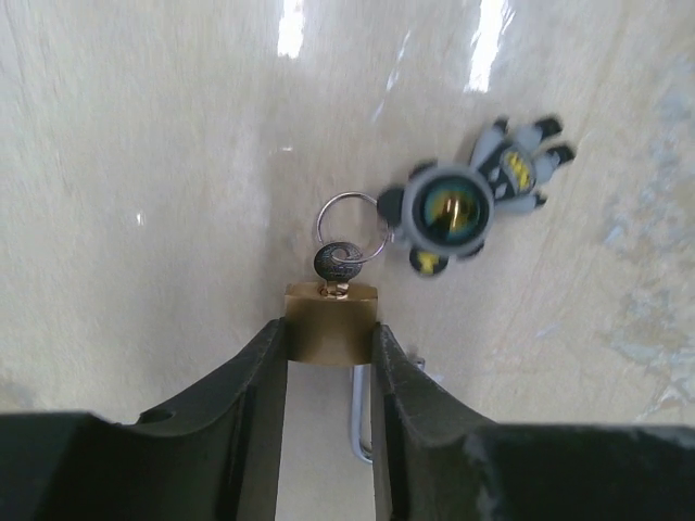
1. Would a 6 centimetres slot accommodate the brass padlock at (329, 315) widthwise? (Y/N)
Y
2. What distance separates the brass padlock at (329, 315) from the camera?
Estimated at 13 centimetres.
